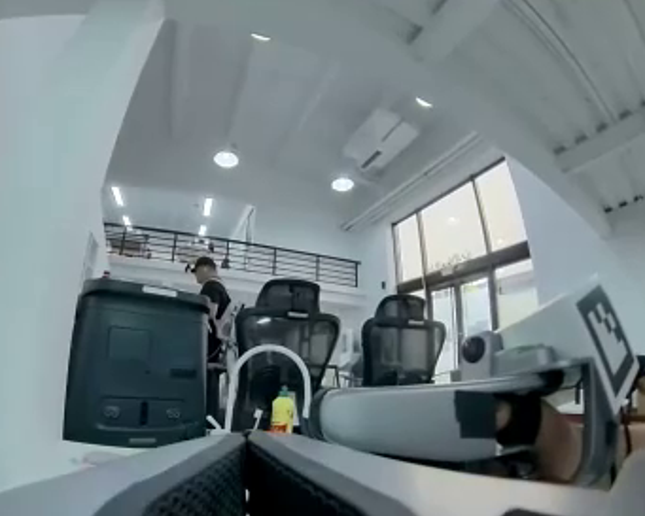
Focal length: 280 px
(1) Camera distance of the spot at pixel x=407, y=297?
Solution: About 151 centimetres.
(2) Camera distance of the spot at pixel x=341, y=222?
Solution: About 774 centimetres.
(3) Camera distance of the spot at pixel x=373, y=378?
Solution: About 136 centimetres.
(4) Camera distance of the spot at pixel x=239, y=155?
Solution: About 579 centimetres.
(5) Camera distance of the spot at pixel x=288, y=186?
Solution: About 674 centimetres.
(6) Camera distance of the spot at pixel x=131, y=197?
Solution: About 545 centimetres.
